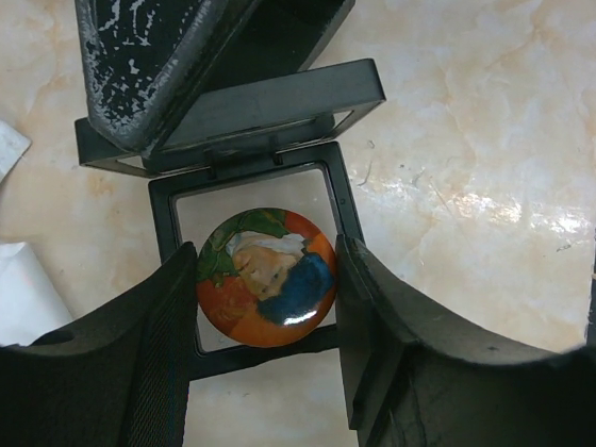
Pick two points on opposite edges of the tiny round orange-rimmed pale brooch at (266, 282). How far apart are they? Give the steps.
Physical size ≈ 4.0 cm
Opposite edges: (266, 209), (266, 346)
Apparent size = 346 - 209 = 137 px
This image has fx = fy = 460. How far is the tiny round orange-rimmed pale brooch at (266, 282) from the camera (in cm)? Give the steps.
Distance from the camera = focal length × physical size / apparent size = 460 × 4.0 / 137 = 13.4 cm
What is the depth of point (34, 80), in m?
0.23
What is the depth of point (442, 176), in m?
0.19
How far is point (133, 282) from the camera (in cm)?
19.4
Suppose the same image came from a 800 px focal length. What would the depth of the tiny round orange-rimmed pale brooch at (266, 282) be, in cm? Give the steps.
Distance from the camera = focal length × physical size / apparent size = 800 × 4.0 / 137 = 23.4 cm
